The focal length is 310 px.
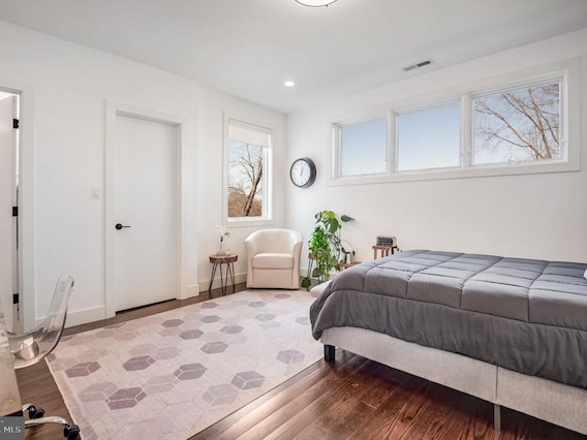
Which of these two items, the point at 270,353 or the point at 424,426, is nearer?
the point at 424,426

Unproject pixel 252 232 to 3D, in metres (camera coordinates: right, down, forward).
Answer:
(-0.65, 0.20, 4.84)

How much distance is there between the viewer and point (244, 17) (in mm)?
2574

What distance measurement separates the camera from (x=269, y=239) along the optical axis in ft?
15.3

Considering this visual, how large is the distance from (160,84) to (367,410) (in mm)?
3814

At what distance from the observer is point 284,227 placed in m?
5.35

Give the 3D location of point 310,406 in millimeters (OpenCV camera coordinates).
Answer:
(94, 1067, 1765)

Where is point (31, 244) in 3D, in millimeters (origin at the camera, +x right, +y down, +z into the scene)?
(-2376, 220, 2717)

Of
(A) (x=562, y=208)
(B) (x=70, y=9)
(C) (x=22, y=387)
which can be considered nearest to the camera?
(C) (x=22, y=387)

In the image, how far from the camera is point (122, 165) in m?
3.41

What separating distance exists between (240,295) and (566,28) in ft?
14.1

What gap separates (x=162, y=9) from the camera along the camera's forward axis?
2446 mm

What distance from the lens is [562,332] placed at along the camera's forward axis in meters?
1.45

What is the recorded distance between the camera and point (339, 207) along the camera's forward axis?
181 inches

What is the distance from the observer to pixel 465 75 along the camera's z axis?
348 centimetres

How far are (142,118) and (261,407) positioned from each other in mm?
3262

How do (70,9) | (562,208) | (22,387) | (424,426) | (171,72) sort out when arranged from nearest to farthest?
(424,426)
(22,387)
(70,9)
(562,208)
(171,72)

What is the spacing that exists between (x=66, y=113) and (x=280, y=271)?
297 cm

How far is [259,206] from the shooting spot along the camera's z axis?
5.10m

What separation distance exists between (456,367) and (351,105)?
3.67 meters

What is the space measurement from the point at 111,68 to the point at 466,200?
4098 millimetres

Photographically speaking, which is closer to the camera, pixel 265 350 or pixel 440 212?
pixel 265 350

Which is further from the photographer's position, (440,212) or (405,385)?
(440,212)
